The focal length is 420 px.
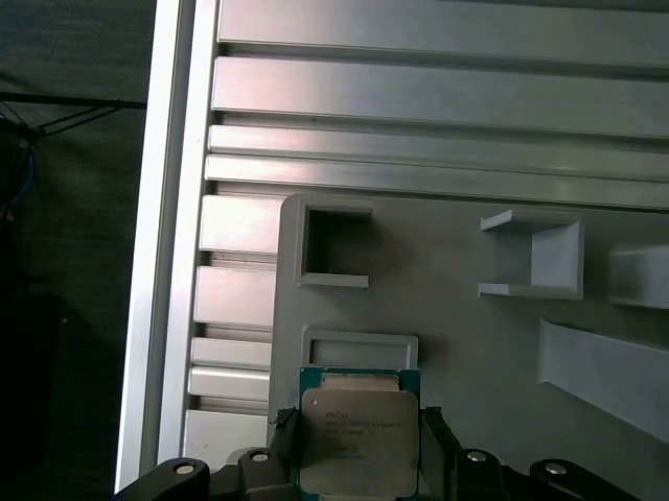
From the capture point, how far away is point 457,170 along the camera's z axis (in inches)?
8.99

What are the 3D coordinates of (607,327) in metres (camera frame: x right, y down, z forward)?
(0.146, 0.038, 0.217)

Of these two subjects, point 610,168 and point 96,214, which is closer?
point 610,168

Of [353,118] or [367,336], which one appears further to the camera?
[353,118]

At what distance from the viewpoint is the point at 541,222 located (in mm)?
188

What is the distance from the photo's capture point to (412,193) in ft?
0.75

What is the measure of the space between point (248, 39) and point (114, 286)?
1005 mm

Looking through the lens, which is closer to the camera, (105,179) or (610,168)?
(610,168)

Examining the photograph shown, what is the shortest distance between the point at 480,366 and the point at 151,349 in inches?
7.07

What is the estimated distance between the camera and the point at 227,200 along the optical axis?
0.23 meters

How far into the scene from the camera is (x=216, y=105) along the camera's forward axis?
23.4 centimetres

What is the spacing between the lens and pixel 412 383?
0.17 metres

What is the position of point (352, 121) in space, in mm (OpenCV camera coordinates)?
(11, -75, 232)

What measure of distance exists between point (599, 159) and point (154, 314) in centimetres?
26.1

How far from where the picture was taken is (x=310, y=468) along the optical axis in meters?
0.15

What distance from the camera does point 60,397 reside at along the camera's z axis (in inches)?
41.64

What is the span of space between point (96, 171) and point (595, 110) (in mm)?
1169
